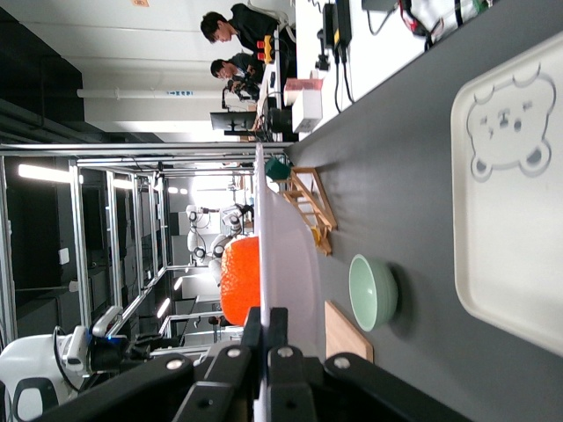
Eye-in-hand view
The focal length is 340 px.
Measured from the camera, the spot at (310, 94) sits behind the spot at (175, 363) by ninety-eight centimetres.
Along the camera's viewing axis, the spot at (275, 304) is sixteen centimetres out.
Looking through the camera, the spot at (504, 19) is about thirty-five centimetres away.
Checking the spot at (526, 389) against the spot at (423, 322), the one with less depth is the spot at (526, 389).
